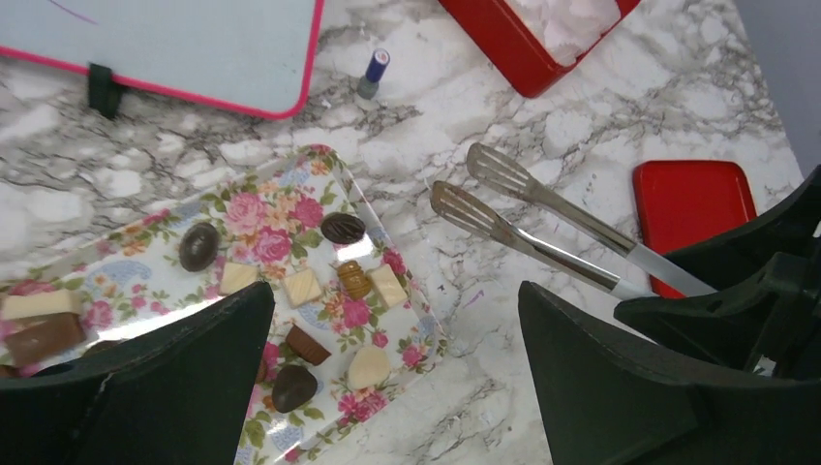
What direction, left or right, puts the gripper in line with the pink floral tray at pixel (266, 208)?
=> Left
What direction, left or right, puts the gripper in line with the whiteboard at pixel (218, 52)?
=> Left
What direction, left or right, puts the gripper in line with the red box at pixel (488, 19)?
=> Right
What direction, left or right, puts the gripper in line with the chocolate at pixel (294, 385)?
=> Left
How much does the wrist need to advance for the fingertips to be even with the whiteboard at pixel (218, 52)?
=> 210 millimetres
Advance the TCP 50 millimetres along its approach direction: would it remain short of the chocolate at pixel (294, 385)?
=> Nope
